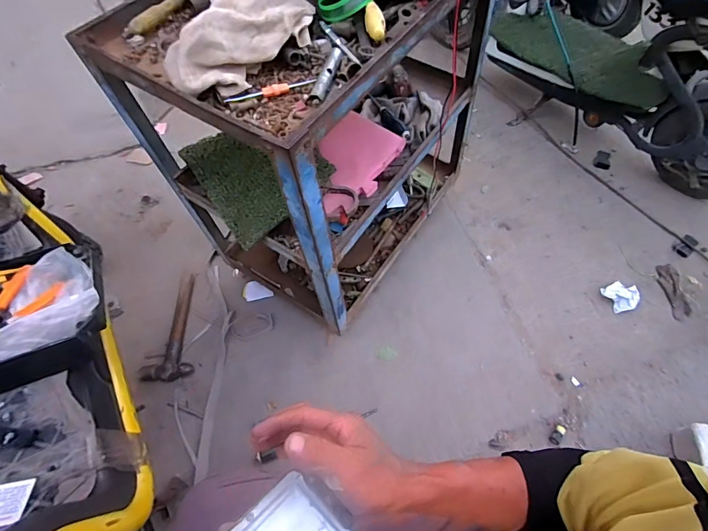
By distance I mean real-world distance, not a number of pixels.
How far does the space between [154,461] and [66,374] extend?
34.8 cm

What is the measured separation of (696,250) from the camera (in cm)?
115.3

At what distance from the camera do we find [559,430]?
0.911 meters

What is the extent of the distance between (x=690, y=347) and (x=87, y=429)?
4.486 feet

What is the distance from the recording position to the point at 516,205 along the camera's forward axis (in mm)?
1284

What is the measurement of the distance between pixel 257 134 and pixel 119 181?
1099 mm

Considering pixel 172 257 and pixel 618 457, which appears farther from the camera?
pixel 172 257

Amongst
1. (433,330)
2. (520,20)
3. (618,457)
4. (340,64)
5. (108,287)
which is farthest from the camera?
(520,20)

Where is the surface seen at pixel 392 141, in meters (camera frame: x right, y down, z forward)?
(0.086, -0.263, 0.839)

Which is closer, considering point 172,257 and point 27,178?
point 172,257

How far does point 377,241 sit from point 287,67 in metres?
0.593

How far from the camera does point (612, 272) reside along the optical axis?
113.8cm

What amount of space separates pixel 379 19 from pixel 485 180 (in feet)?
2.785

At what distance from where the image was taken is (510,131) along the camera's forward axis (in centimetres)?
143.6

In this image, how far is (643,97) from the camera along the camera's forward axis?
45.15 inches

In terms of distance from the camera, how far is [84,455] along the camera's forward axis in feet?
2.061

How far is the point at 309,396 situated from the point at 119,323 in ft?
1.759

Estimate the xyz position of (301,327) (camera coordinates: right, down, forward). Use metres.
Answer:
(-0.132, 0.164, 1.084)

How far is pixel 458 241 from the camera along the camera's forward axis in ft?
3.939

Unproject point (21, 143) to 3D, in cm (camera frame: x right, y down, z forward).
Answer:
(-107.2, -40.0, 143.6)

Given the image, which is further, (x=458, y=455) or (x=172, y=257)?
(x=172, y=257)

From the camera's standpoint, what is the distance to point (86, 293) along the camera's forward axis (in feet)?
2.218

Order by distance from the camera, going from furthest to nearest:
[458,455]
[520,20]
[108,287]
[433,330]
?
[520,20] → [108,287] → [433,330] → [458,455]
